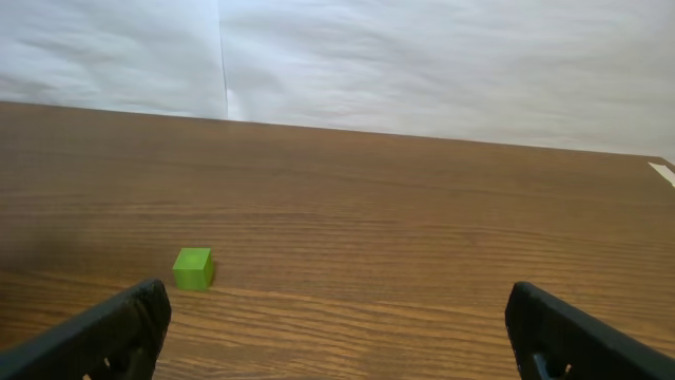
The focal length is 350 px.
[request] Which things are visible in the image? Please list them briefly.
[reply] Green cube, wooden surface, dark gripper fingers, white backdrop, pale strip
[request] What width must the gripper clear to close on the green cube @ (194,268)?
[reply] The green cube @ (194,268) is roughly 3.5 cm across.
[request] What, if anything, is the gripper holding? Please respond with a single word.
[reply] Nothing
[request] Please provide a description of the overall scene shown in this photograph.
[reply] A small green cube rests on a brown wooden surface with visible grain. Two dark gripper fingers extend into view from the lower left and lower right corners. A white, slightly wrinkled sheet-like backdrop stands behind the surface, and a small pale strip is visible at the right edge.
